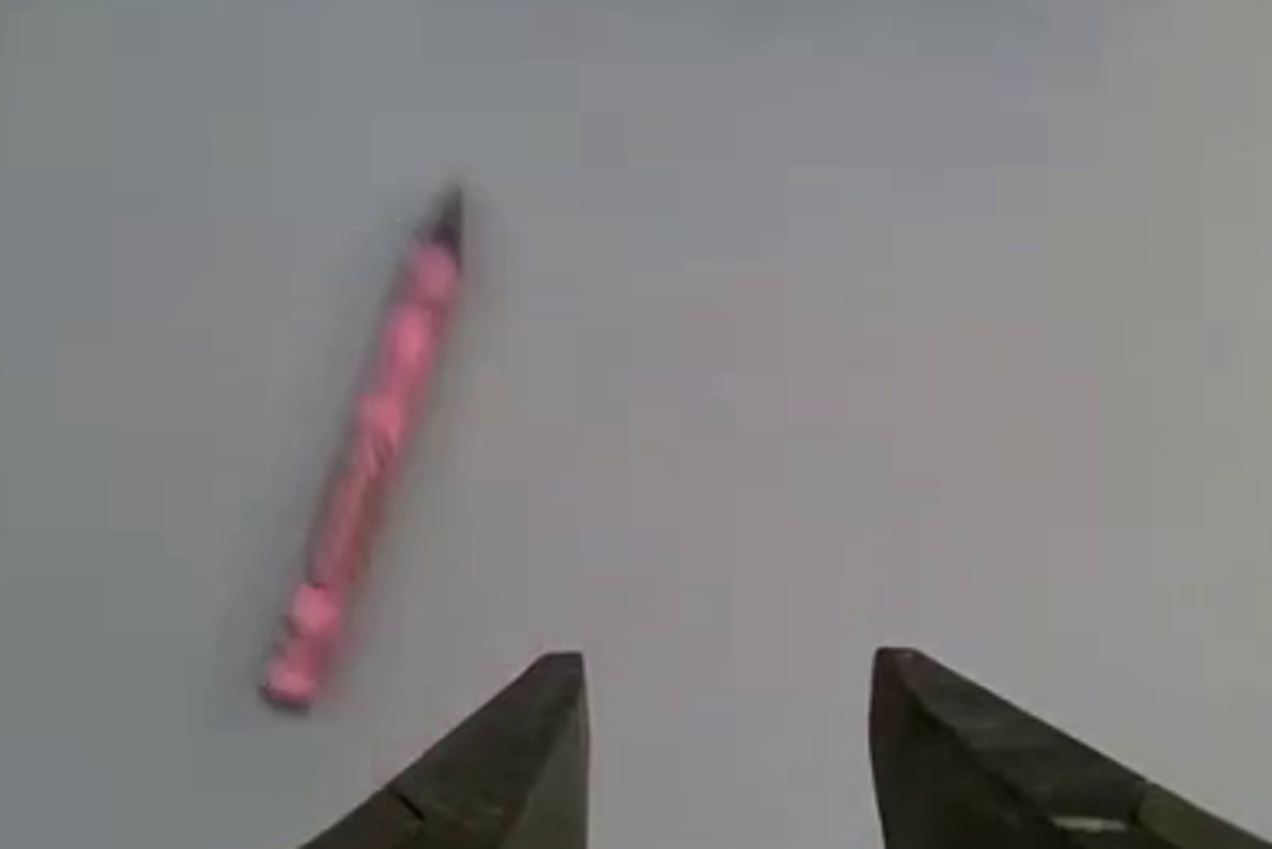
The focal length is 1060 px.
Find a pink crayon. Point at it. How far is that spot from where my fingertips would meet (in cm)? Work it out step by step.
Where the fingertips would meet: pixel (732, 720), depth ≈ 10.9 cm
Pink crayon: pixel (424, 297), depth ≈ 18.0 cm
Forward = object depth - fingertip depth = 18.0 - 10.9 = 7.1 cm
Right of the fingertips ≈ -4.6 cm
Down from the fingertips ≈ -6.0 cm
Straight-line distance = √(forward² + right² + down²) = √(7.1² + (-4.6)² + (-6.0)²) = 10.4 cm
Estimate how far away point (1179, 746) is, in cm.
25.5
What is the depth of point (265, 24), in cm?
16.9
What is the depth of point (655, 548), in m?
0.20
